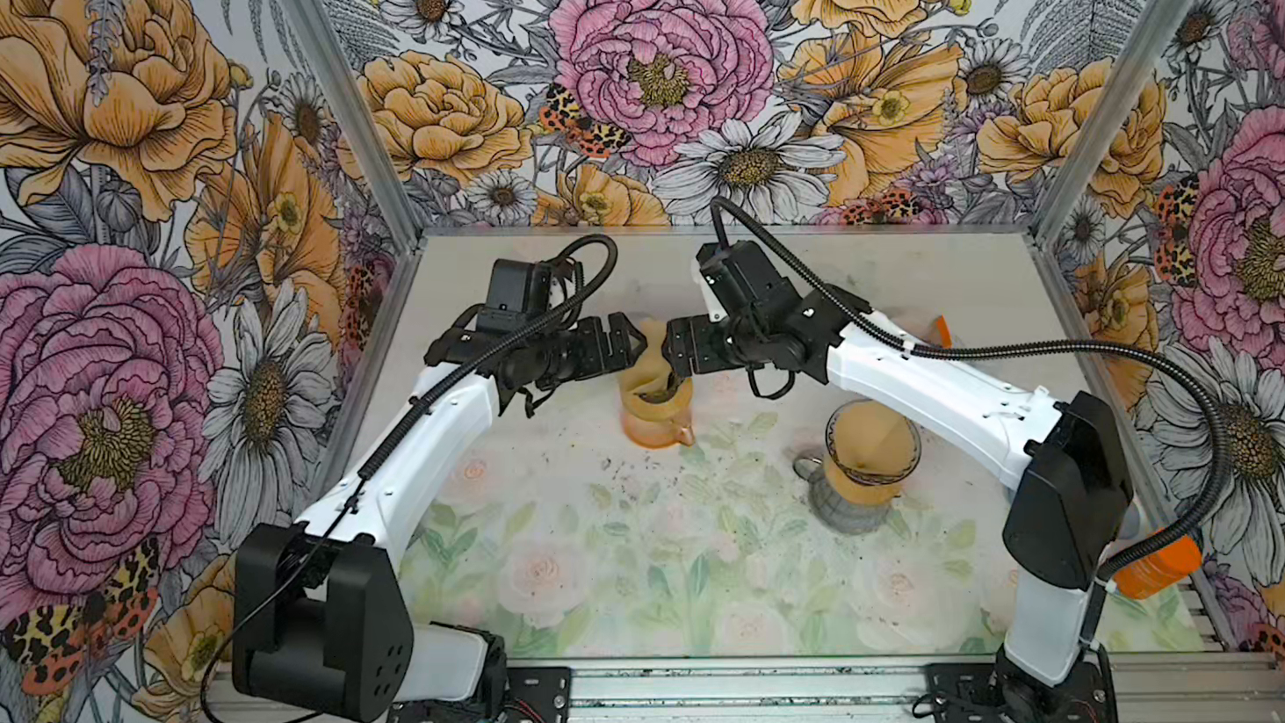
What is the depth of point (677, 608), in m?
0.821
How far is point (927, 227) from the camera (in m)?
1.302
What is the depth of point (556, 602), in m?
0.826
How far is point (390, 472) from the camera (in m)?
0.479
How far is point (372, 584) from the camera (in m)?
0.411
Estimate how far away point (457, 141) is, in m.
1.140
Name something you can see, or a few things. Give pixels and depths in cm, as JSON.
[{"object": "clear grey glass carafe", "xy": [807, 459], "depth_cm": 86.9}, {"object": "orange glass carafe", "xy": [652, 434], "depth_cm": 97.3}, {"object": "wooden ring holder front", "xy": [843, 488], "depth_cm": 80.8}]
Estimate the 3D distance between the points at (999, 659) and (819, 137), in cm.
79.4
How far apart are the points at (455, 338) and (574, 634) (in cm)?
42.4
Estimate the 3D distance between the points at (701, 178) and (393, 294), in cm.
59.9
